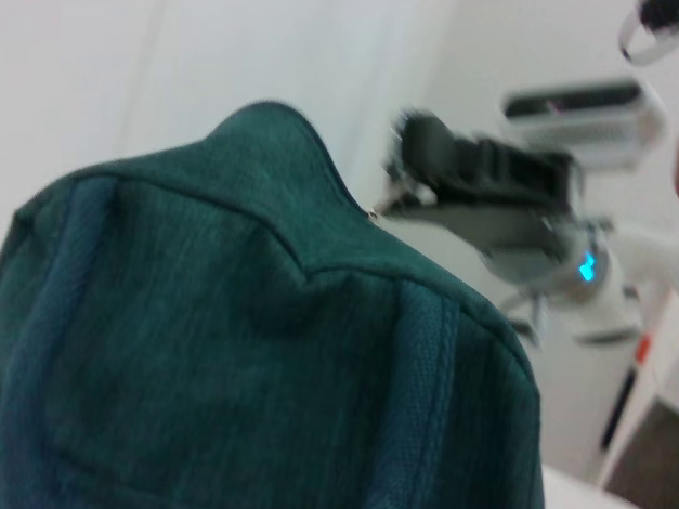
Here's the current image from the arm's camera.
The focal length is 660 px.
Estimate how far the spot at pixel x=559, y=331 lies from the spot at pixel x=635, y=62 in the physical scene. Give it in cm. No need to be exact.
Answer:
approximately 59 cm
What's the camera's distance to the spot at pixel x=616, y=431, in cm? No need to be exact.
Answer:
approximately 144 cm
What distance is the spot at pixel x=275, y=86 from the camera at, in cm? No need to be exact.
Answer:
approximately 79 cm
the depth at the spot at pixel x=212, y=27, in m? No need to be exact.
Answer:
approximately 0.63 m
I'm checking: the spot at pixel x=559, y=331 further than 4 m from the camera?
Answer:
no
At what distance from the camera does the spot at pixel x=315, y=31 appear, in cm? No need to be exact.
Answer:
approximately 84 cm
